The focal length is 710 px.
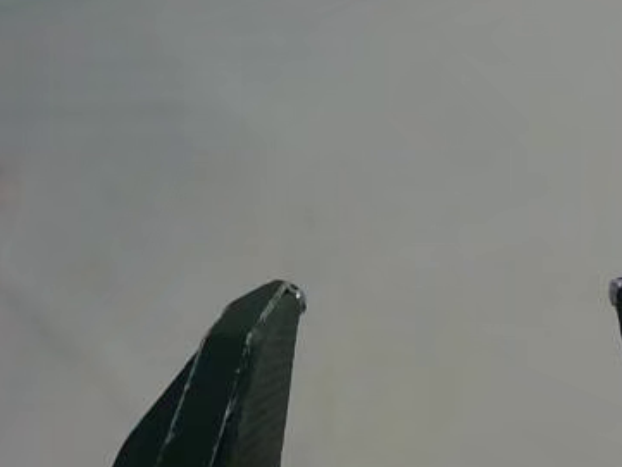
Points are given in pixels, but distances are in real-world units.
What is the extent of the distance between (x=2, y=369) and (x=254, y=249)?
189 millimetres

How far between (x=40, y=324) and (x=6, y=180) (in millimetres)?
194

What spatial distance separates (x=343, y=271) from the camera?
0.507 m

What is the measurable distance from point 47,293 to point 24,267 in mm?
42

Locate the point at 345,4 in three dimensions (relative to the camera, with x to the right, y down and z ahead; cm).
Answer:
(3.9, -24.9, 77.2)

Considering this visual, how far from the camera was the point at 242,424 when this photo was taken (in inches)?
3.12

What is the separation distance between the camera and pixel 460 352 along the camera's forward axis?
43.8cm

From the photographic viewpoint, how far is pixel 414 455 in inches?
15.74

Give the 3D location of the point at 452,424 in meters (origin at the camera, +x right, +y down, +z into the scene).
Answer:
(0.082, 0.111, 0.406)

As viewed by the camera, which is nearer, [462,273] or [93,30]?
[462,273]

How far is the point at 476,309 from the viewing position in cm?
45.8

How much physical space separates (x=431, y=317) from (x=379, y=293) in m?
0.042

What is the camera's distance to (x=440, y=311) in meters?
0.463

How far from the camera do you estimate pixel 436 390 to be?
0.424 metres

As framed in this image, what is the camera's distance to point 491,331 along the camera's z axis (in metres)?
0.443

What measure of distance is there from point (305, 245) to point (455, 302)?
0.126 metres

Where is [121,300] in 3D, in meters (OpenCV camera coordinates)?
(-0.135, 0.049, 0.539)

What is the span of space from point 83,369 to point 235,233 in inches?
5.62

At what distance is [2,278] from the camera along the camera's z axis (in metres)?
0.588
